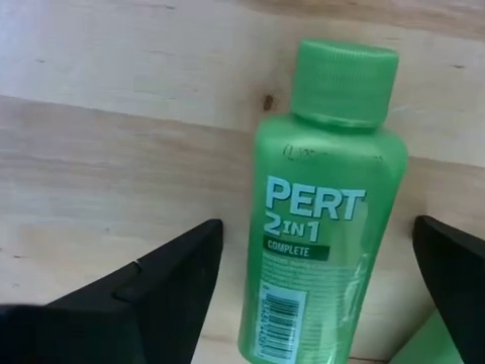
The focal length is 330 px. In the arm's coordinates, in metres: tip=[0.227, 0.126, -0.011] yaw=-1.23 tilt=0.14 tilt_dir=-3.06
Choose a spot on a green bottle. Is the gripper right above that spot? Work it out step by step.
Green bottle: pixel (316, 211)
Spot straight below the gripper: (324, 237)
Error right in the image ≈ -0.004 m
Error up in the image ≈ 0.028 m
Image right, in the arm's axes = (cos(yaw), sin(yaw)) = (cos(-1.23), sin(-1.23)) = (0.334, -0.942)
Image up, in the arm's axes = (-sin(yaw), cos(yaw)) = (0.942, 0.334)
Move = error right × image right + error up × image up = -0.004 × (0.334, -0.942) + 0.028 × (0.942, 0.334) = (0.025, 0.013) m
Target = tip + move = (0.227, 0.126) + (0.025, 0.013) = (0.252, 0.139) m
Distance to move = √(0.025² + 0.013²) = 0.028 m
Lined up (within 0.02 m)? 0.028 ≥ 0.02, so no
